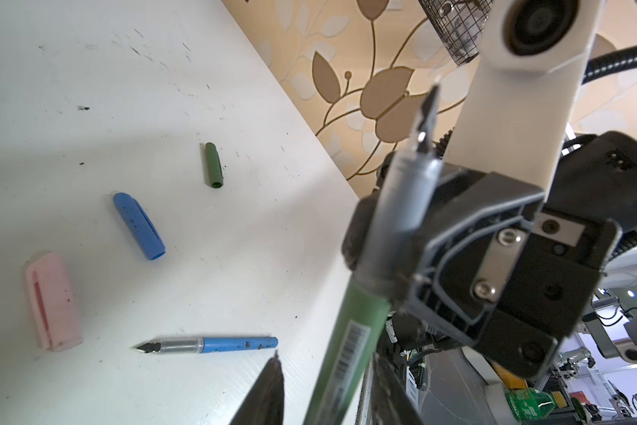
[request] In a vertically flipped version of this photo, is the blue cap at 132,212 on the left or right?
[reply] left
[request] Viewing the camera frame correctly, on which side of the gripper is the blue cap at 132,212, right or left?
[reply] left
